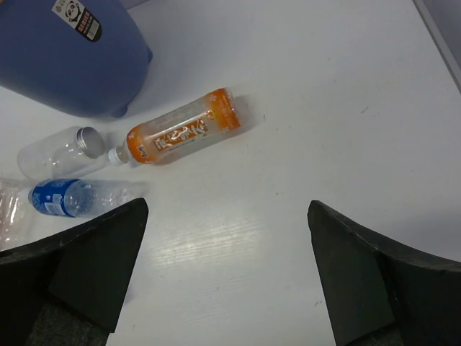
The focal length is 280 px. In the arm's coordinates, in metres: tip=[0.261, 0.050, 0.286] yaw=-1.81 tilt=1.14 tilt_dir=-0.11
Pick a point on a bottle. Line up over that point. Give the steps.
Bottle: at (60, 197)
Spot straight below the gripper: (287, 230)
Error right in the picture ≈ -0.335 m
Error up in the picture ≈ 0.049 m
Picture right, in the arm's axes = (cos(yaw), sin(yaw)) = (cos(-1.81), sin(-1.81)) = (-0.237, -0.972)
Picture up, in the arm's axes = (-sin(yaw), cos(yaw)) = (0.972, -0.237)
Move = error right × picture right + error up × picture up = -0.335 × (-0.237, -0.972) + 0.049 × (0.972, -0.237) = (0.127, 0.314) m
Goal = tip + move = (0.261, 0.050) + (0.127, 0.314) = (0.388, 0.364) m
Length of the move = √(0.127² + 0.314²) = 0.339 m
Lined up to begin with (within 0.02 m)? 0.339 ≥ 0.02, so no
